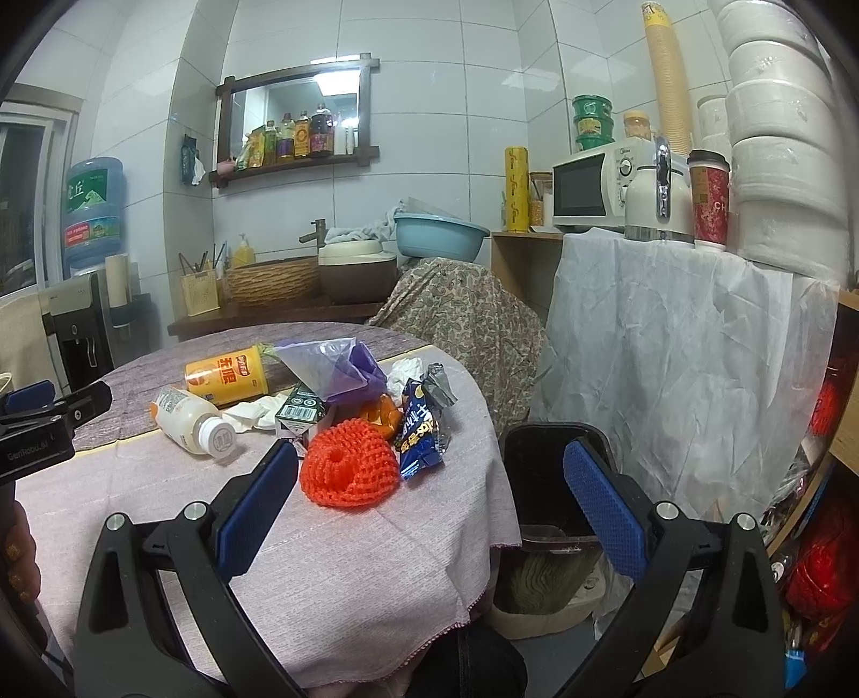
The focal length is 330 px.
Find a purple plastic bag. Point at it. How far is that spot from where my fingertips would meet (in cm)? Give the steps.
Where the fingertips would meet: pixel (433, 438), depth ≈ 12.9 cm
Purple plastic bag: pixel (338, 369), depth ≈ 30.5 cm
Forward = object depth - fingertip depth = 30.5 - 12.9 = 17.6 cm
Right of the fingertips ≈ -8.9 cm
Down from the fingertips ≈ -1.5 cm
Straight-line distance = sqrt(forward^2 + right^2 + down^2) = sqrt(17.6^2 + (-8.9)^2 + (-1.5)^2) = 19.8 cm
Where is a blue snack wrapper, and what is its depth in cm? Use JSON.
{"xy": [419, 449], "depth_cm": 26.5}
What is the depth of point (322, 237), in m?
1.231
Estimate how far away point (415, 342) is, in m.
0.619
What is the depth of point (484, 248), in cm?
145.5
